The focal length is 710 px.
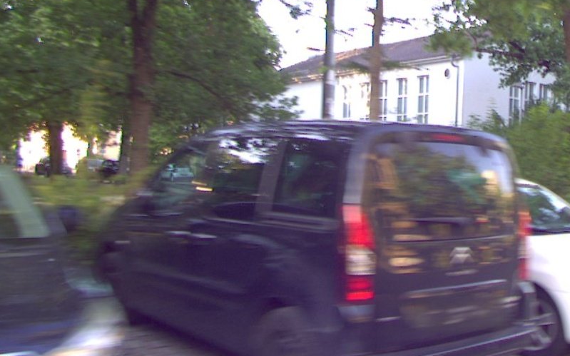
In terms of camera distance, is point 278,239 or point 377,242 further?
point 278,239

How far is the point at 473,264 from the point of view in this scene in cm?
429

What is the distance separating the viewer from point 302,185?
4.31 m

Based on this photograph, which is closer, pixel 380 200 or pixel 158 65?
pixel 380 200

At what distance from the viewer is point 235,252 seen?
4.79 m

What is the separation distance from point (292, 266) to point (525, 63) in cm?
2975

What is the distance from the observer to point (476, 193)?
436 centimetres

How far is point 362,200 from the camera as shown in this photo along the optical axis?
392 centimetres

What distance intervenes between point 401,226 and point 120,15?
12237mm

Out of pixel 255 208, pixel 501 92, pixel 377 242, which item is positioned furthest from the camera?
pixel 501 92

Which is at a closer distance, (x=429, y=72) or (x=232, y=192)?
(x=232, y=192)

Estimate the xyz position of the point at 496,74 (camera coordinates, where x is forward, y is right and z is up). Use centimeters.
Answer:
(3516, 1088, 511)

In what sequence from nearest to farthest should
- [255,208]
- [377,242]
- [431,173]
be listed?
[377,242] < [431,173] < [255,208]

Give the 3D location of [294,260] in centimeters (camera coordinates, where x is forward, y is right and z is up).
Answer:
(418, 7, -46)

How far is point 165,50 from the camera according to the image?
16.3 metres

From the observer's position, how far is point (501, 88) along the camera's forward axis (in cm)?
3534

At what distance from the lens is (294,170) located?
4.39m

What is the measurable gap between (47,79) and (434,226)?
12.2m

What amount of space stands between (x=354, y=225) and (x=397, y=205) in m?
0.28

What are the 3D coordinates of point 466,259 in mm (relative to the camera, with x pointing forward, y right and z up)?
(4268, 1126, -487)

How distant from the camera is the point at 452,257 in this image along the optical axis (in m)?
4.14

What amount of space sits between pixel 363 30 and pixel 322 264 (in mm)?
6893

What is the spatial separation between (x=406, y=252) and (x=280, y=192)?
89cm
